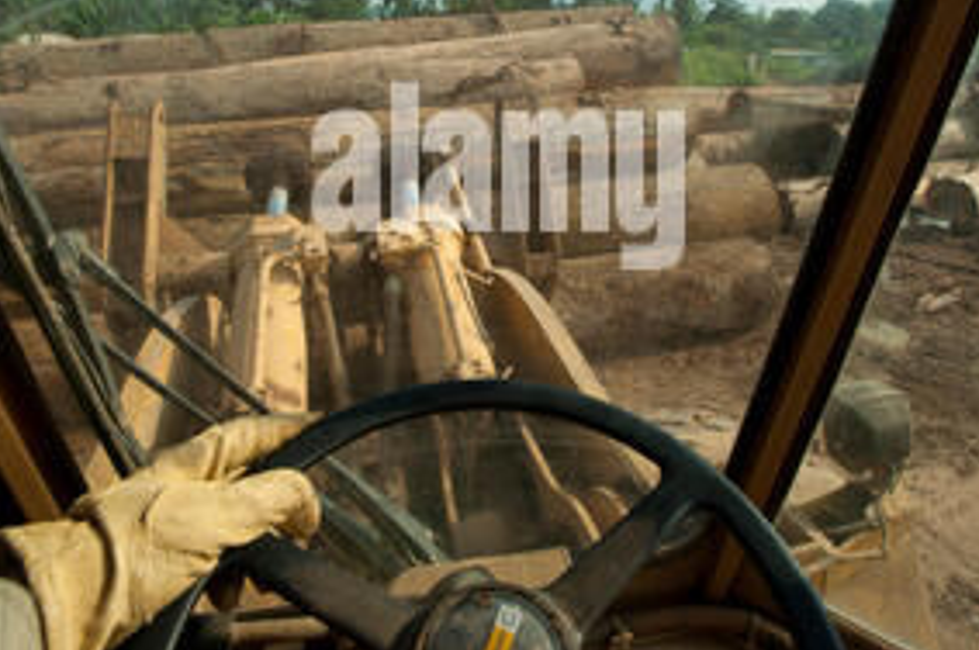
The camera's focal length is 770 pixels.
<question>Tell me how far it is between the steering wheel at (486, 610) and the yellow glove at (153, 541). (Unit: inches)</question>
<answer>8.8 inches</answer>
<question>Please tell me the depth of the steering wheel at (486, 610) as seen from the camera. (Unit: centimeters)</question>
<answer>49.6 centimeters</answer>
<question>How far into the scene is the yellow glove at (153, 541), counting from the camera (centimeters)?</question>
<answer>50.4 centimeters</answer>
